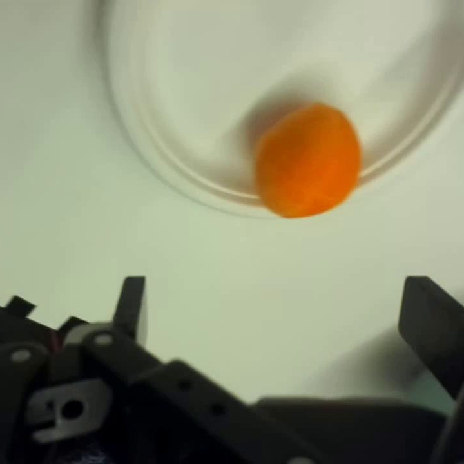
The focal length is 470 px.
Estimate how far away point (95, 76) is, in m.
0.227
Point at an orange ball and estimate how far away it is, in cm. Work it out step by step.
Pixel: (307, 162)
Opposite edges: (254, 189), (357, 137)
Span in the image = √((357 - 254)² + (189 - 137)²) = 115 px
Physical span ≈ 5.4 cm
Depth = focal length × physical span / span in the image = 470 × 5.4 / 115 = 22.1 cm
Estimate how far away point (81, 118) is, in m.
0.243
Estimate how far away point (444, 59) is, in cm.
22.6
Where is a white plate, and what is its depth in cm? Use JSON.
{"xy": [204, 77], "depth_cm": 23.0}
